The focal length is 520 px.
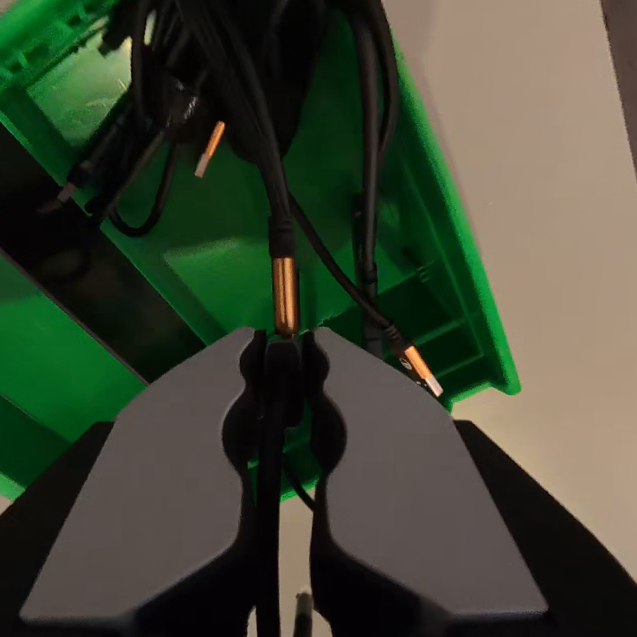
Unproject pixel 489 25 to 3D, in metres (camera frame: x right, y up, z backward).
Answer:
(0.074, 0.127, -0.249)

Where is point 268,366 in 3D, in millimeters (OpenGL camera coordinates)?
(-12, -12, -121)

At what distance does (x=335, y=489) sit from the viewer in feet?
0.26

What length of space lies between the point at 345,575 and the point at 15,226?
187 millimetres

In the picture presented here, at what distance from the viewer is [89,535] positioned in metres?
0.07

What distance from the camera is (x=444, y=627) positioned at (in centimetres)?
6.0

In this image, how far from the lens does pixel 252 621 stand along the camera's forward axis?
0.48 m

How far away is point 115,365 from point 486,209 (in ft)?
0.78

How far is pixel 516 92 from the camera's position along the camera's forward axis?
0.27m

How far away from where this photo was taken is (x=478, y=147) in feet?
0.92

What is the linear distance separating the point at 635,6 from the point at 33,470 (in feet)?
1.31

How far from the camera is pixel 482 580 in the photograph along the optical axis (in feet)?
0.22

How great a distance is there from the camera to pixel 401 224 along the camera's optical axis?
0.28 meters

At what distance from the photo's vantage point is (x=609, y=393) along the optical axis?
44.7 cm

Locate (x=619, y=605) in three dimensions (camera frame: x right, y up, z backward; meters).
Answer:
(0.038, -0.037, -0.064)
